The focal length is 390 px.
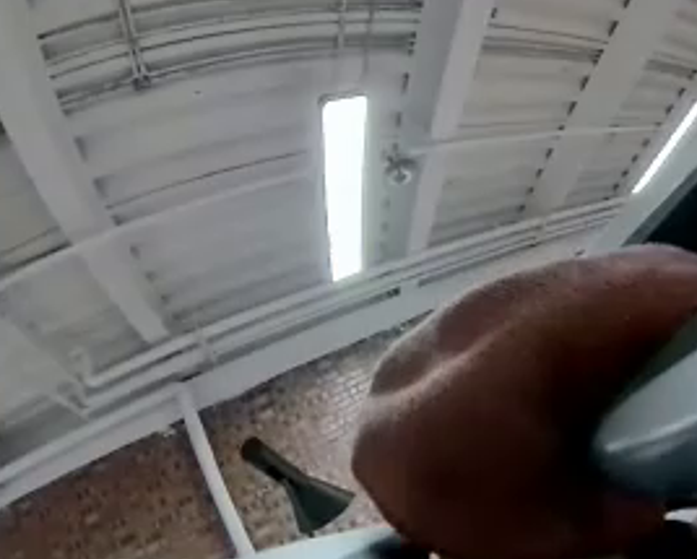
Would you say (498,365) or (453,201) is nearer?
(498,365)

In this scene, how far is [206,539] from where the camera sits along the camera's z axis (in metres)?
2.409

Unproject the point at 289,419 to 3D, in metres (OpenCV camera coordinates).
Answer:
(-0.455, 0.982, 2.858)

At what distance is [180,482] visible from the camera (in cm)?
264.1

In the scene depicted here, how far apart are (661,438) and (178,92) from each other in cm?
223.4

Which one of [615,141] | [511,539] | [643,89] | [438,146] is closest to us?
[511,539]

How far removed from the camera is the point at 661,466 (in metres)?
0.053

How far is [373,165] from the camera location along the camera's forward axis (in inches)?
106.55

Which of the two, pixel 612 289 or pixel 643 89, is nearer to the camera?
pixel 612 289

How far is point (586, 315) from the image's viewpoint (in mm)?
74

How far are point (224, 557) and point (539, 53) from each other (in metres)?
3.910

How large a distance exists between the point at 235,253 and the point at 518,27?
2.324 meters

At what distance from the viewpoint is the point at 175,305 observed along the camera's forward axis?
9.832ft

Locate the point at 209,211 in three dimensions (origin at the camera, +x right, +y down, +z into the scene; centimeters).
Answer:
(-83.8, -40.3, 252.1)

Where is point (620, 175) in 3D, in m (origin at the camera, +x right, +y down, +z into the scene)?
(3.140, -1.397, 3.968)

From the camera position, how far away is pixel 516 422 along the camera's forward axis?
7.5 cm

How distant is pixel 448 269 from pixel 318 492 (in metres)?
2.874

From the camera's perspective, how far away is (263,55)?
190.6 cm

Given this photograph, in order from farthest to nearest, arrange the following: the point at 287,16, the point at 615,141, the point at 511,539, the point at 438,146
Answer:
the point at 615,141
the point at 438,146
the point at 287,16
the point at 511,539

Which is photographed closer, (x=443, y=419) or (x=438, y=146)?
(x=443, y=419)

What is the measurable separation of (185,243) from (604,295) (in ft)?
9.091

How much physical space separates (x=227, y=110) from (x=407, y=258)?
1.589m

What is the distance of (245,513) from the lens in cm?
249.1
